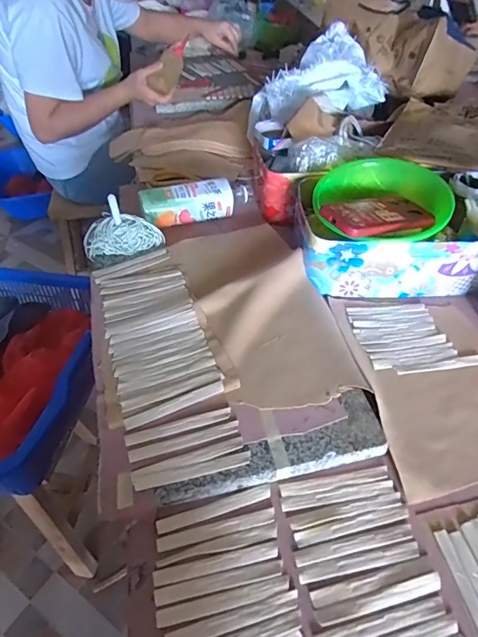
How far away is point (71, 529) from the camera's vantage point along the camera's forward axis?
0.931 m

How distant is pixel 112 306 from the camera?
1.916 ft

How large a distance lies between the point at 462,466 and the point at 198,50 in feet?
5.177

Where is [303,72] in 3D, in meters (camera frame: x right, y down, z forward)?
(0.130, -0.496, 0.863)

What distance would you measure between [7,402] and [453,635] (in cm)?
58.6

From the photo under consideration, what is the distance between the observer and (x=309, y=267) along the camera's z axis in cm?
62.3

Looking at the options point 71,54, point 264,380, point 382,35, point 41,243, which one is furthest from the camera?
point 41,243

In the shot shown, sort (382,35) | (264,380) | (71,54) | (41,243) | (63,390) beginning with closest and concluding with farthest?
(264,380) → (63,390) → (382,35) → (71,54) → (41,243)

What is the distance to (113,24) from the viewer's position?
45.41 inches

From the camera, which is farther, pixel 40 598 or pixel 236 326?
pixel 40 598

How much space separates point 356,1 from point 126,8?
2.191ft

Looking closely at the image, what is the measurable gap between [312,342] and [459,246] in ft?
0.792

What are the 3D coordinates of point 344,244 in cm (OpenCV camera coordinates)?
(14.2, -10.0, 57.9)

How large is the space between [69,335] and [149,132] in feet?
1.740

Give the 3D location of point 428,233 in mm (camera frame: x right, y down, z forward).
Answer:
(257, -115, 581)

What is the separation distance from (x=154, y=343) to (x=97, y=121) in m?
0.838

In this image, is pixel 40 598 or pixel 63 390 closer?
pixel 63 390

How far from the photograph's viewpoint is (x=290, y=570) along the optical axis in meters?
0.388

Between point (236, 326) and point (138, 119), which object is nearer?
point (236, 326)

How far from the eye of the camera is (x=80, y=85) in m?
1.042

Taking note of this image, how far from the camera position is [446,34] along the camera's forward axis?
828mm

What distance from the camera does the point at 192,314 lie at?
1.868 ft

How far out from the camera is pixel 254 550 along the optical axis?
0.400m
